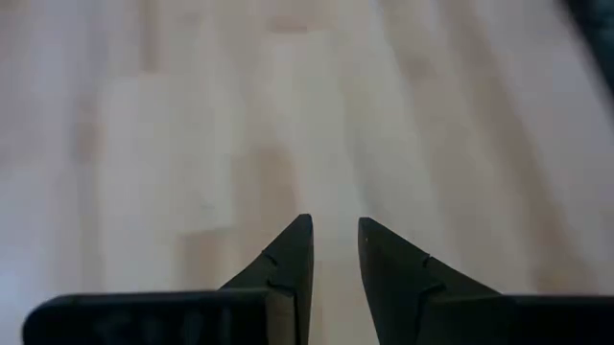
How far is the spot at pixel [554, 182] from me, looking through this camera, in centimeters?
20.9 cm
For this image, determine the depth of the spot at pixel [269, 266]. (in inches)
2.7 in
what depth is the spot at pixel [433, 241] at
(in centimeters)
20.2 cm
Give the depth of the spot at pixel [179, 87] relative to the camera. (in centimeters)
23.4 cm
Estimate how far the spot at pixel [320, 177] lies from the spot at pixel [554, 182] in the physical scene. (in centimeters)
15.8 cm
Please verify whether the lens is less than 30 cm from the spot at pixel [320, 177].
yes
